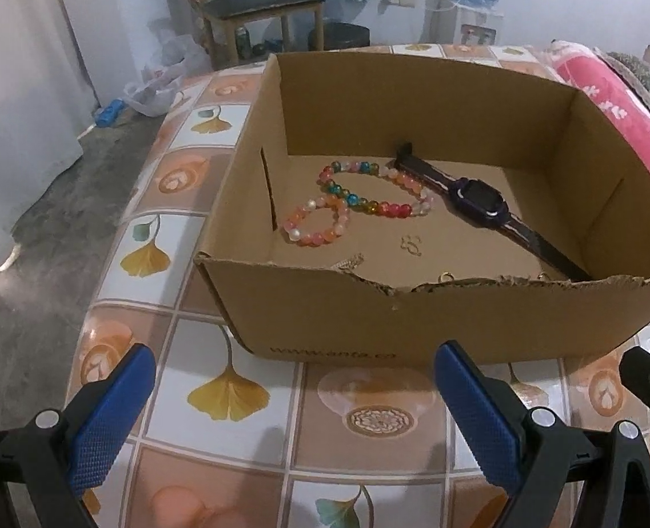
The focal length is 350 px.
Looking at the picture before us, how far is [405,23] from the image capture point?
1509mm

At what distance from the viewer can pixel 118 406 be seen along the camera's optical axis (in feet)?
0.253

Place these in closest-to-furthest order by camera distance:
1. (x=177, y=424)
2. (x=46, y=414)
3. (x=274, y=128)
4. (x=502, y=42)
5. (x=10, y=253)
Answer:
(x=46, y=414) < (x=177, y=424) < (x=274, y=128) < (x=10, y=253) < (x=502, y=42)

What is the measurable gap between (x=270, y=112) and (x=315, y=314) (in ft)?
0.542

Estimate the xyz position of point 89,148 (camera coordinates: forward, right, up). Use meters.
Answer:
(1.158, -0.969, 0.477)

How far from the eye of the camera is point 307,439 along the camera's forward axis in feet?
0.637

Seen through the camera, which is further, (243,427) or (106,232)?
(106,232)

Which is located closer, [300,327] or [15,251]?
[300,327]

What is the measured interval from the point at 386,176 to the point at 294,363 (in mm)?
192

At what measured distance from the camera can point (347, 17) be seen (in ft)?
4.816

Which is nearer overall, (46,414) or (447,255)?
(46,414)

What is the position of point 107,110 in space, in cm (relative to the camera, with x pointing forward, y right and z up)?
(125.5, -97.7, 69.7)

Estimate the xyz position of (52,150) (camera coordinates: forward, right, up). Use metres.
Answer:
(1.011, -1.054, 0.440)

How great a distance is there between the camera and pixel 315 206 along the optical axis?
29.4cm

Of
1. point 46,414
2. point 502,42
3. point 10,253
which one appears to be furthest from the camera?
point 502,42

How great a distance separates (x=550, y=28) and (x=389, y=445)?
2153mm

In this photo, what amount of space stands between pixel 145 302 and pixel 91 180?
1115mm

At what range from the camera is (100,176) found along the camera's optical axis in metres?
1.049

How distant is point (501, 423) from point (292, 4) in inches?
51.33

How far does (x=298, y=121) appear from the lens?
30.9 centimetres

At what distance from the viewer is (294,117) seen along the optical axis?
30.6cm

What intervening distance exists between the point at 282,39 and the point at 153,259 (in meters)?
1.520

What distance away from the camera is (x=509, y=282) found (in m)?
0.128
